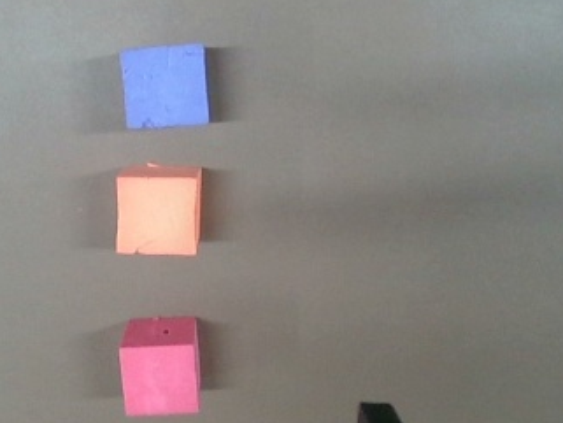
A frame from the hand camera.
Going from the purple-blue cube located at (165, 76) to the red-pink cube located at (156, 344), what are the camera-frame left/right, up/down and forward/back distances? Measure in cm. Roughly is fine.
1 to the left / 21 down / 4 forward

To head to the small matte orange foam cube located at (156, 195), should the red-pink cube located at (156, 344) move down or up in the image?
up

is the purple-blue cube located at (165, 76) narrow enough for a gripper opening of 3.1 centimeters?
no

The red-pink cube located at (156, 344) narrower than 13 centimeters?
yes

camera fixed. does the small matte orange foam cube located at (156, 195) move left or right to get centred horizontally?
right

